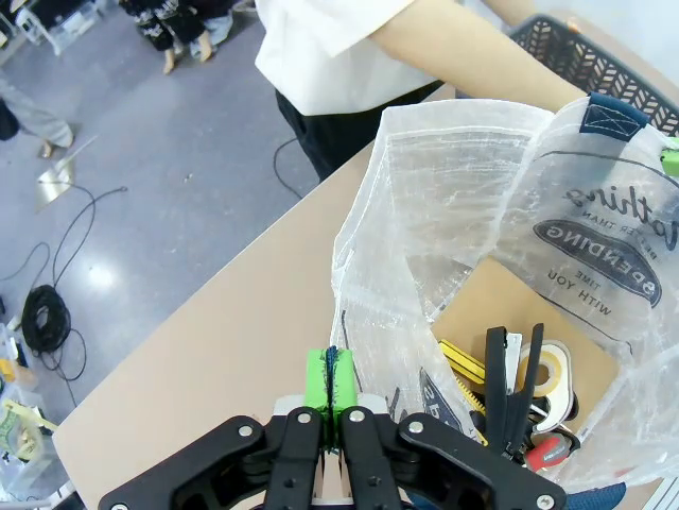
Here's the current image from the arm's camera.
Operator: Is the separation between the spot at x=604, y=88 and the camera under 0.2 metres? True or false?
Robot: False
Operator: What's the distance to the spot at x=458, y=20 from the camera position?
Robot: Approximately 0.292 metres
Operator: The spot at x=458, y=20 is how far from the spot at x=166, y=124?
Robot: Approximately 1.869 metres
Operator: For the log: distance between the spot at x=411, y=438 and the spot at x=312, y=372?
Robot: Approximately 0.050 metres
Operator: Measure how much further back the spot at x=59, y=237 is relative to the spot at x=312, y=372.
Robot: Approximately 1.553 metres
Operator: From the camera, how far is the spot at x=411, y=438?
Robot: Approximately 0.098 metres
